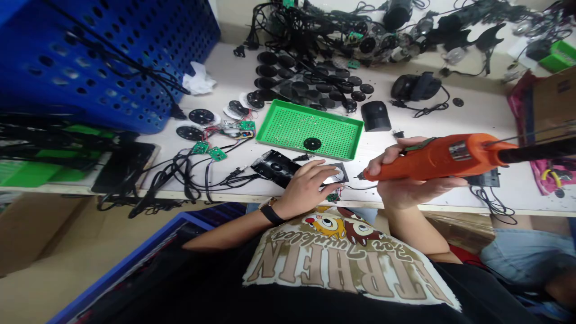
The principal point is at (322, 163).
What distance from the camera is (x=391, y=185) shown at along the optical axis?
20.1 cm

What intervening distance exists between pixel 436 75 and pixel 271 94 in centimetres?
57.6

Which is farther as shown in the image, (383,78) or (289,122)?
(383,78)

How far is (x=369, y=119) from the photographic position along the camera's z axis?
0.405m

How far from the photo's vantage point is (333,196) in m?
0.355

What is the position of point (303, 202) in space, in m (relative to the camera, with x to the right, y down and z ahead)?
(-0.032, 0.089, 0.249)

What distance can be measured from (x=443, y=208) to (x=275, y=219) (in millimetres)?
457

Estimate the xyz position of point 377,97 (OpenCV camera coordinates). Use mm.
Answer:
(174, -275, 454)

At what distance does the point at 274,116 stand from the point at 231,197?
0.928 feet

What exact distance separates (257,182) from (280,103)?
0.871 ft

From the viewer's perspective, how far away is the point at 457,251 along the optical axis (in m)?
0.745

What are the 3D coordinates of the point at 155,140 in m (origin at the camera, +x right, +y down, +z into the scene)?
(-0.384, -0.069, 0.336)

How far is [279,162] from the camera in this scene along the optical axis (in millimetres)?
347

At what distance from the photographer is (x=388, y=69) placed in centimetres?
48.0

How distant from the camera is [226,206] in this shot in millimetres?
872

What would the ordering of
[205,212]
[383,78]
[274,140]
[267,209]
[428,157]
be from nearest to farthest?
[428,157] → [267,209] → [274,140] → [383,78] → [205,212]

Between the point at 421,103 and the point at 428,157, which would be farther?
the point at 421,103

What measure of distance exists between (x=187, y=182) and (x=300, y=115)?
33.7 centimetres

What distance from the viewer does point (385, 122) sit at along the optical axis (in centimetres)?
40.3

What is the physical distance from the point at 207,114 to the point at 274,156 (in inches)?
7.35

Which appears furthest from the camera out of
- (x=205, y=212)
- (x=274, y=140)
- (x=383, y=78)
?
(x=205, y=212)

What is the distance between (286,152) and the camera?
0.367m

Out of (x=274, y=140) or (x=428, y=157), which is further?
(x=274, y=140)
